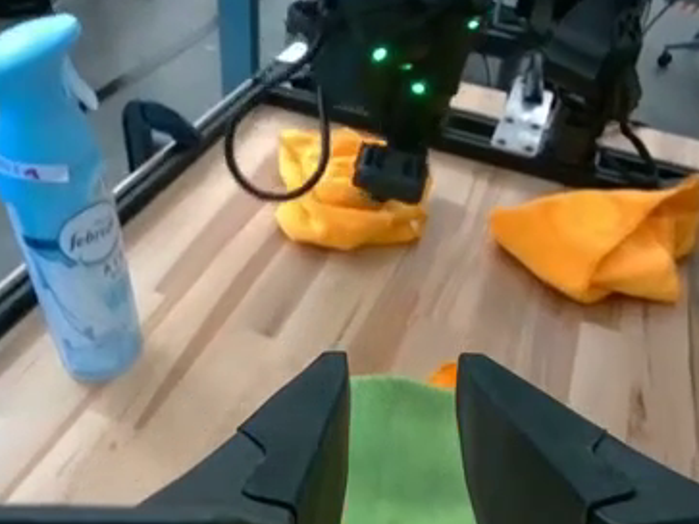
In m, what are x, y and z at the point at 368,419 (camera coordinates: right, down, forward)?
(0.011, 0.090, 0.356)

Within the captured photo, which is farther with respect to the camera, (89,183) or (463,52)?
(463,52)

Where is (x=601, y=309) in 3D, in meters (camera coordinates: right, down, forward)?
(0.219, 0.041, 0.538)

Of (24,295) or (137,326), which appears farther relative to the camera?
(24,295)

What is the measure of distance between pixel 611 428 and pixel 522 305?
12.8 centimetres

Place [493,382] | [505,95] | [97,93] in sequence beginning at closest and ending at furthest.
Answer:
[493,382] < [505,95] < [97,93]

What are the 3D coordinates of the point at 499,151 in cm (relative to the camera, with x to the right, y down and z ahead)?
(16.6, -12.2, 69.0)

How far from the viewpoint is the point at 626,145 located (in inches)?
29.22

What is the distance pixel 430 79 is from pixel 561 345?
0.770 ft

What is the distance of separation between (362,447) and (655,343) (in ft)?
0.973

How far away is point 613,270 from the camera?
1.755ft

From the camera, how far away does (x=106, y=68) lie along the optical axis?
8.877ft

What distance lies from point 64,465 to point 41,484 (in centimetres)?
1.7

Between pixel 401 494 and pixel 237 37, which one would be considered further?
pixel 237 37

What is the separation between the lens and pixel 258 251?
563mm

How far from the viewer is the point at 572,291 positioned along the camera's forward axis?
0.529 m

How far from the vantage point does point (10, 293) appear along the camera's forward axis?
485mm

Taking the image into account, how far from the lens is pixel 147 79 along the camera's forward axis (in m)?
2.651

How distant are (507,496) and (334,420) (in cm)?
2.4

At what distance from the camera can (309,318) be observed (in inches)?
19.90

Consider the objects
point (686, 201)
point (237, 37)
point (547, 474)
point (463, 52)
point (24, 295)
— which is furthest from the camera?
point (237, 37)

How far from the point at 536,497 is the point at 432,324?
44.2 cm

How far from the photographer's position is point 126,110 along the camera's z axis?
664 millimetres
